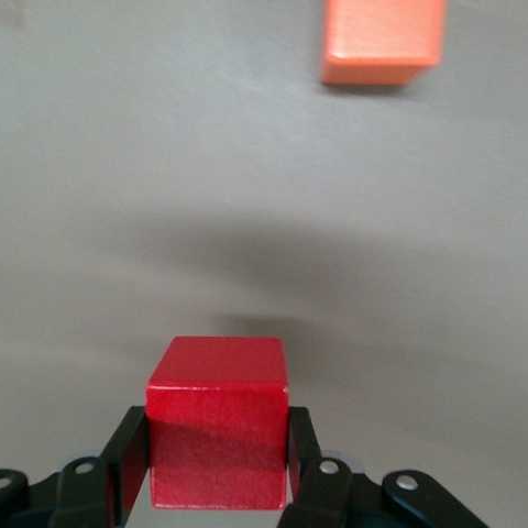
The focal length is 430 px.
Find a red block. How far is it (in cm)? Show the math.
Location: (217, 424)
Endpoints: (149, 423), (287, 423)
Apparent span = 287 − 149 = 138 px
Real span ≈ 4.7 cm
Depth = focal length × real span / apparent span = 430 × 4.7 / 138 = 14.6 cm
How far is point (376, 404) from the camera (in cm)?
28.8
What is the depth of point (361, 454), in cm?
29.7
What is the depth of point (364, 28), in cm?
19.6
